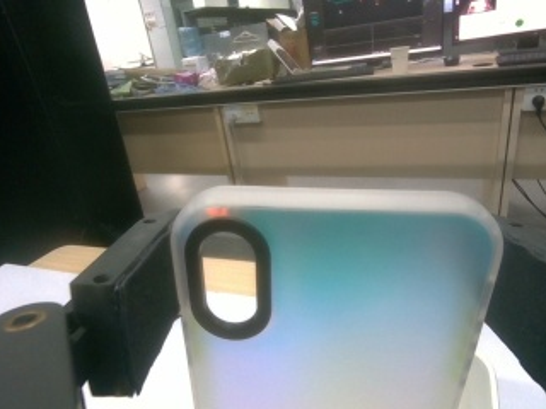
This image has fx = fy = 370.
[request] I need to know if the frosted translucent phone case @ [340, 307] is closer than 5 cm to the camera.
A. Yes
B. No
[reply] B.
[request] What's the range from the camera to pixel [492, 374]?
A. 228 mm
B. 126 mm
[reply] A.
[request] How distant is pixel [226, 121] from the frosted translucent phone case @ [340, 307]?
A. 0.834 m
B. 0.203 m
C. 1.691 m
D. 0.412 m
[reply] C.
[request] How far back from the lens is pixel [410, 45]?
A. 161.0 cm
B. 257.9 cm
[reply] A.
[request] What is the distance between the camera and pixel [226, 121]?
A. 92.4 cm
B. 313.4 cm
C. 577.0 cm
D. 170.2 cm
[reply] D.
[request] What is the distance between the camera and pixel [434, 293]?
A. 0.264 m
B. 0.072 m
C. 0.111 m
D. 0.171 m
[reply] B.
